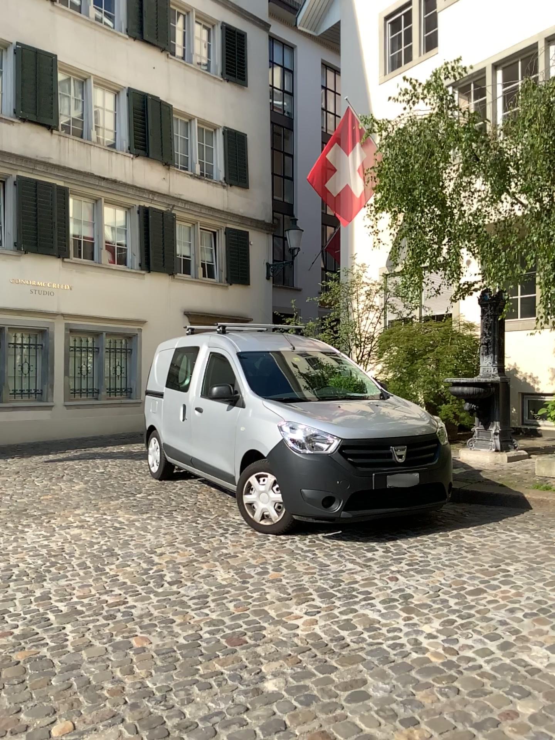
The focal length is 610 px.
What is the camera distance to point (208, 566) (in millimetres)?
4113

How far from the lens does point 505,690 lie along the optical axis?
8.20 feet

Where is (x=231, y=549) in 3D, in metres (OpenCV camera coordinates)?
(-0.35, 1.32, 4.48)

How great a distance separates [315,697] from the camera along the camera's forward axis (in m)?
2.51

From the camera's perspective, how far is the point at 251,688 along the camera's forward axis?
8.52ft

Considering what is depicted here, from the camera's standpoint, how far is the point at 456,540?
452 centimetres

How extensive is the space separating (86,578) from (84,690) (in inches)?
51.5

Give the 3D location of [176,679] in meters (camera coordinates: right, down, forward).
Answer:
(-0.45, 1.36, 2.69)

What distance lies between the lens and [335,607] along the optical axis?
11.1 ft

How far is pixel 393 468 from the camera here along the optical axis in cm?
498

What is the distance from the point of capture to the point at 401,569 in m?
3.95

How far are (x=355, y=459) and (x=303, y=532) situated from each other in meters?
0.71

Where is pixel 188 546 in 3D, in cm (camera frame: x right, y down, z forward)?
(-67, 132, 455)

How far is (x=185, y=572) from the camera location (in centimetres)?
400

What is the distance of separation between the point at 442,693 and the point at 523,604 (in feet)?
3.53
